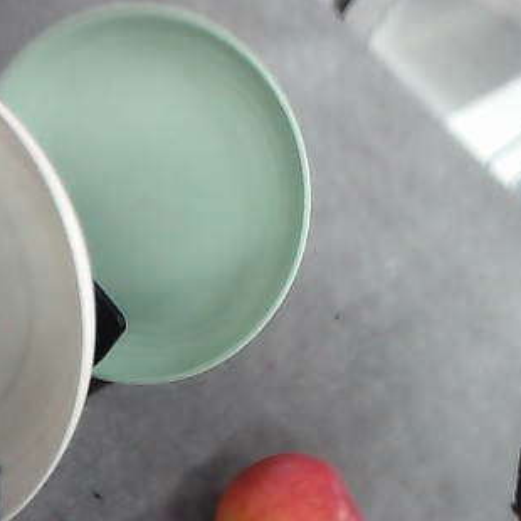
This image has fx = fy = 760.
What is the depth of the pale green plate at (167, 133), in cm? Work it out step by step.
True size ≈ 19.6 cm
Edge pixels: (110, 7), (233, 352)
Size in pixels = √((233 − 110)² + (352 − 7)²) = 366 px
Depth = focal length × true size ÷ size in pixels = 760 × 19.6 ÷ 366 = 40.7 cm
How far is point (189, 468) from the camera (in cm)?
46.0
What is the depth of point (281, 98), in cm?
38.8
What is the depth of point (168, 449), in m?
0.461
